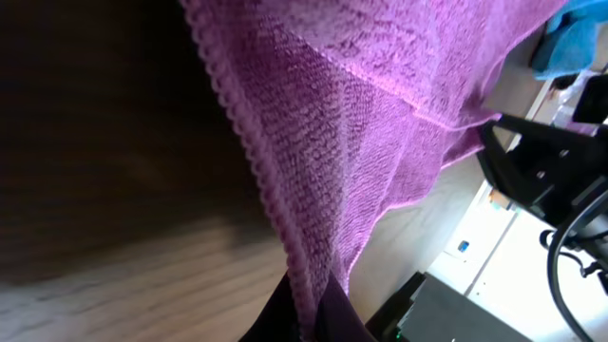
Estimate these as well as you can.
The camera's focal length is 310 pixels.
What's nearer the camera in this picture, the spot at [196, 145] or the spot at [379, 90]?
The spot at [196, 145].
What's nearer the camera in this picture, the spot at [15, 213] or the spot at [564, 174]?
The spot at [15, 213].
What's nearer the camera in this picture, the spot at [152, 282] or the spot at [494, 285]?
The spot at [152, 282].
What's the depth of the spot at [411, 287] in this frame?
Roughly 55.3 cm.
